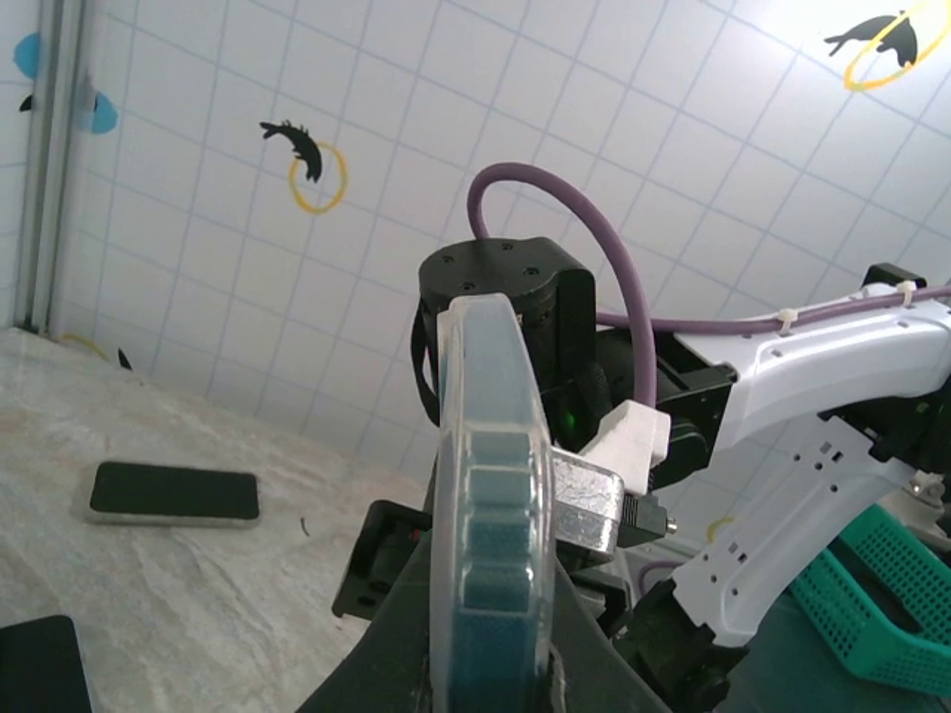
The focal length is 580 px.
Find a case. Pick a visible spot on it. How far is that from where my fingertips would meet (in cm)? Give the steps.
Where the fingertips would meet: at (482, 559), depth ≈ 9.6 cm
Case: at (491, 476), depth ≈ 6.3 cm
Ahead = object depth − fingertip depth = 6.3 − 9.6 = -3.3 cm
Right of the fingertips ≈ 0.1 cm
Down from the fingertips ≈ -2.0 cm
Straight-line distance = √(ahead² + right² + down²) = √((-3.3)² + 0.1² + (-2.0)²) = 3.9 cm
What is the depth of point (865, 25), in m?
0.60
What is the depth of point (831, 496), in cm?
42.0
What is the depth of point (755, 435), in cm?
77.9
